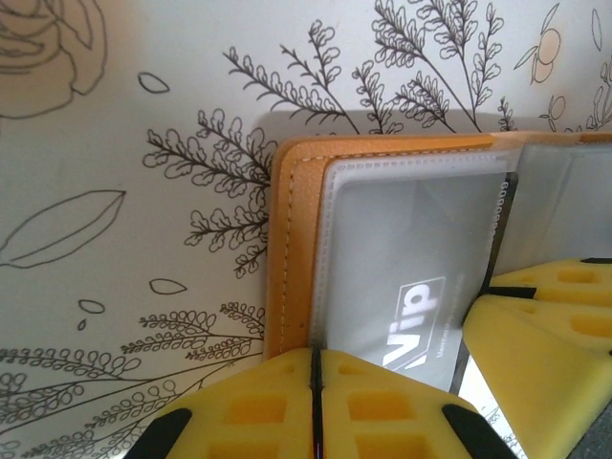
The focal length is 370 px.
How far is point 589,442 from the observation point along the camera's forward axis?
0.256 feet

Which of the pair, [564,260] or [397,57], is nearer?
[397,57]

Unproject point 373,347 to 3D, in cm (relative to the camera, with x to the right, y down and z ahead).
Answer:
(1.7, 3.0, 9.6)

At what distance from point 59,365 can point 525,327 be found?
0.330 feet

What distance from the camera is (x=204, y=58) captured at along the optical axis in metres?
0.061

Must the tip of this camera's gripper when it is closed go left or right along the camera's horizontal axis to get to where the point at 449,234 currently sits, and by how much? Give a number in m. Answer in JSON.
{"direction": "right", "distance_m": 0.033}

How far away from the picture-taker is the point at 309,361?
0.081 meters

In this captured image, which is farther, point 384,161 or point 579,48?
point 579,48

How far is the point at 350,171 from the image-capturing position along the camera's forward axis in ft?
0.242

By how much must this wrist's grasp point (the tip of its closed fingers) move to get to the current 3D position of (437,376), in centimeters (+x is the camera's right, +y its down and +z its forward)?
(3.8, 1.1, 2.2)

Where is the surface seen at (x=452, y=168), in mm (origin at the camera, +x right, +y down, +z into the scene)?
(33, -14, 86)

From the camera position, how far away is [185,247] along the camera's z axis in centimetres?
7.1

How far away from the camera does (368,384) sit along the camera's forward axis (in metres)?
0.071

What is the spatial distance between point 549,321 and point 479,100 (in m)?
0.057

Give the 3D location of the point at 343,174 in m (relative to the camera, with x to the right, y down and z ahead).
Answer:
(0.007, -0.011, 0.073)

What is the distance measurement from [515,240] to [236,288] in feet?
0.276

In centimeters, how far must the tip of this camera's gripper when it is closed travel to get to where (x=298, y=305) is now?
2.1

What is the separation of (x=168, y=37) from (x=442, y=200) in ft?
0.215

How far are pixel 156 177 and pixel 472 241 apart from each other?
0.079m

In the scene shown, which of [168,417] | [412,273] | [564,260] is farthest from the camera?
[564,260]

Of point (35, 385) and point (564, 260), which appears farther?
point (564, 260)

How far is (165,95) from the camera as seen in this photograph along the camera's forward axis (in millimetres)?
60

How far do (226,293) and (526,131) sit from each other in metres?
0.097

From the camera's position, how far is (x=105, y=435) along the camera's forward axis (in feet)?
0.255

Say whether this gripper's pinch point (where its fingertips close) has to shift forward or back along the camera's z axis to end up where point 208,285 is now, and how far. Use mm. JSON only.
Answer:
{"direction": "back", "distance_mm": 17}

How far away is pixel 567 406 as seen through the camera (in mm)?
78

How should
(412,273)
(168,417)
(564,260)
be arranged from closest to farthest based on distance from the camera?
(168,417) < (412,273) < (564,260)
